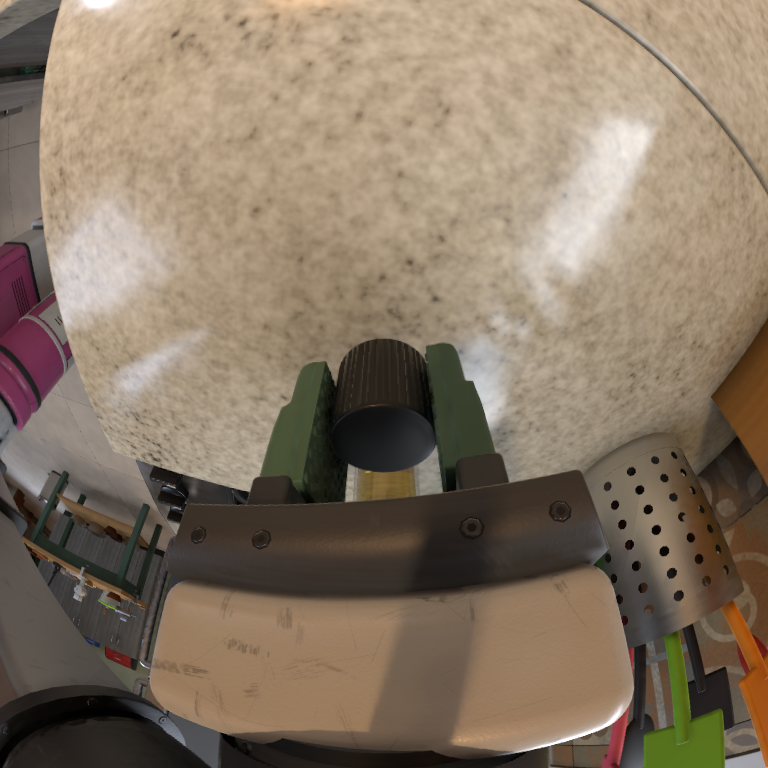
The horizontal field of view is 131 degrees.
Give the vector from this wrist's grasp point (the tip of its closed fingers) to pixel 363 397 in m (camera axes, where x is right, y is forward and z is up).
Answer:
(-0.006, -0.030, -0.001)

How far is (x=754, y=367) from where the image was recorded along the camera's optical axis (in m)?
0.14

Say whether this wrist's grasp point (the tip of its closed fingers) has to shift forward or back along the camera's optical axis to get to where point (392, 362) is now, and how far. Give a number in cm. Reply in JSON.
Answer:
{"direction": "back", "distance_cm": 1.8}

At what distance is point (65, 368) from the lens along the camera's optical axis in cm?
65.2

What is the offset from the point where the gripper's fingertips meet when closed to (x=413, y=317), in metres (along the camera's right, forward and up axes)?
(0.013, 0.019, 0.033)

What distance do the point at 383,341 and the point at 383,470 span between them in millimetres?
47

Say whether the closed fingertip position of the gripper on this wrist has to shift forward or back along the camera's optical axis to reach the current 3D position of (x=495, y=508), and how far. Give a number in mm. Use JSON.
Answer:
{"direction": "back", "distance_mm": 72}

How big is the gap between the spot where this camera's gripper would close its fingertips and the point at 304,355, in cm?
5.4

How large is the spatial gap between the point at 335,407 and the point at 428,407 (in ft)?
0.10

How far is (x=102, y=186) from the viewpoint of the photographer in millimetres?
97

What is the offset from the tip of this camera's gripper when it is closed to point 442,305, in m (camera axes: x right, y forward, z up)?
(0.026, 0.014, 0.038)

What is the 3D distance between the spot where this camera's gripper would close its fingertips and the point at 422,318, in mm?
41

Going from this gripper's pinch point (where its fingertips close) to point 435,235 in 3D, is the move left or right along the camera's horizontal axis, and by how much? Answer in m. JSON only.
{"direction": "right", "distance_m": 0.020}

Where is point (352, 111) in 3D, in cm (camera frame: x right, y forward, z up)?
(-1.1, 9.2, 9.7)

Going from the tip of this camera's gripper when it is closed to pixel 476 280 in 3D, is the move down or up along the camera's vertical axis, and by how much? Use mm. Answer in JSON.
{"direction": "up", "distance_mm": 47}

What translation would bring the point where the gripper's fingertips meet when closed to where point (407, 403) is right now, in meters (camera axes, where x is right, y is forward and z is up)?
(0.007, -0.032, -0.003)

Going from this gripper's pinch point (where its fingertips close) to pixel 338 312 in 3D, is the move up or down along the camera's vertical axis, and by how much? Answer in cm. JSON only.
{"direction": "up", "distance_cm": 3.5}

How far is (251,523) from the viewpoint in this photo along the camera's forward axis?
0.07 m

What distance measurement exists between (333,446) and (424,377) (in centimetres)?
4.0

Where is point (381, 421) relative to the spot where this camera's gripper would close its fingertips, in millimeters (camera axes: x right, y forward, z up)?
(-1, -29, -9)
